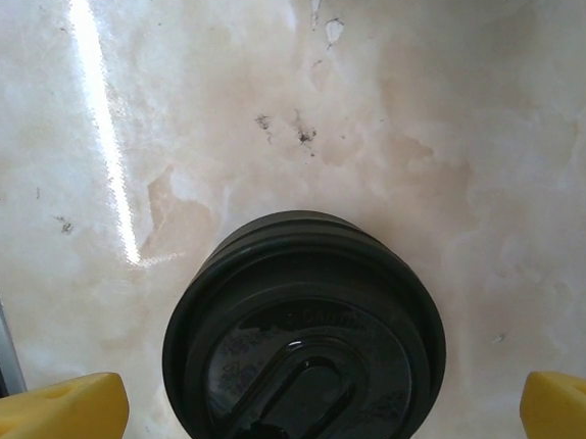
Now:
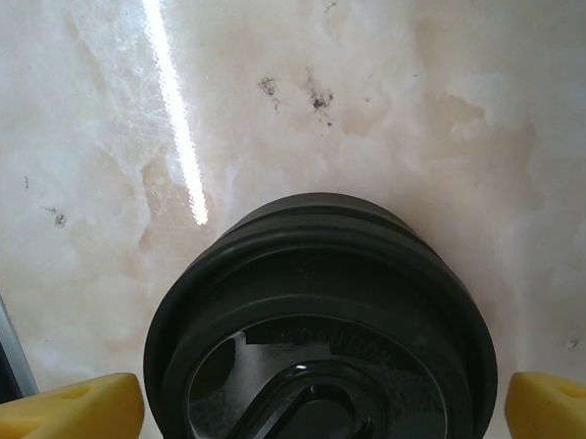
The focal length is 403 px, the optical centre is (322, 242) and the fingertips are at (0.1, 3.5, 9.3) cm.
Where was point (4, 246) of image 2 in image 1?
[6, 251]
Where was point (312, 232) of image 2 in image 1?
[310, 239]
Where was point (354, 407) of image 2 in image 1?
[341, 373]
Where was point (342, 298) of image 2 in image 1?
[337, 286]
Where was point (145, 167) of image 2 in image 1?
[151, 184]
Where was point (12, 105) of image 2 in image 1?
[32, 124]
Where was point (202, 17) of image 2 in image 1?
[211, 63]
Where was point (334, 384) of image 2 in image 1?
[325, 356]
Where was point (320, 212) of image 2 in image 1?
[313, 223]
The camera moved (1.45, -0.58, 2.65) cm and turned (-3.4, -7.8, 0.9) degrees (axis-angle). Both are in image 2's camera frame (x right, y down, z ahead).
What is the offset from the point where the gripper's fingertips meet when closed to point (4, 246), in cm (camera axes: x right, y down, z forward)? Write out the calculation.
Same point in image 1: (6, 251)
Lens distortion: small
Corrected for the turn = (6, 251) rotated by (3.4, 7.8, -0.9) degrees = (86, 231)
Shift in x = 86 − 4 = 82 px
Pixels from centre = 86 − 322 = -236 px
Depth = (focal length × move right − pixels from centre × move ahead) / shift = (403 × 1.45 − (-236) × 2.65) / 82 = (584.35 − (-625.4)) / 82 = 1209.75 / 82 = 14.8 cm
Right of the camera ≈ -11.9 cm
Down from the camera ≈ 0.2 cm
From the fingertips = (right, down, depth) − fingertips = (-11.9, 0.2, 14.8) − (0.1, 3.5, 9.3) = (-12.0, -3.3, 5.5) cm
Would the fingertips close on that exact spot? no
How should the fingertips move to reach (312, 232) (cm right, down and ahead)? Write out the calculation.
Same point in image 1: (310, 239)
Lens distortion: small
Corrected for the turn = (310, 239) rotated by (3.4, 7.8, -0.9) degrees = (365, 215)
Shift in x = 365 − 312 = 53 px
Pixels from centre = 365 − 322 = 43 px
Depth = (focal length × move right − pixels from centre × move ahead) / shift = (403 × 1.45 − 43 × 2.65) / 53 = (584.35 − 113.95) / 53 = 470.4 / 53 = 8.9 cm
Right of the camera = (x − centre x) × depth / focal length = (312 − 322) × 8.9 / 403 = -0.2 cm
Down from the camera = (y − centre y) × depth / focal length = (232 − 242) × 8.9 / 403 = -0.2 cm
From the fingertips = (right, down, depth) − fingertips = (-0.2, -0.2, 8.9) − (0.1, 3.5, 9.3) = (-0.3, -3.7, -0.4) cm
Would the fingertips close on that exact spot? no
